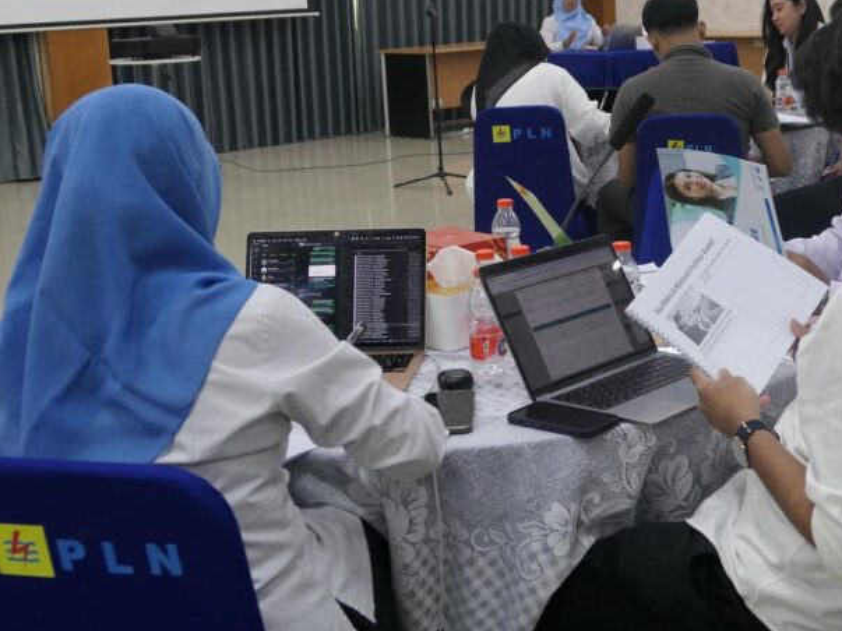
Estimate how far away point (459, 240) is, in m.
3.192
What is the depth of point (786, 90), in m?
5.819
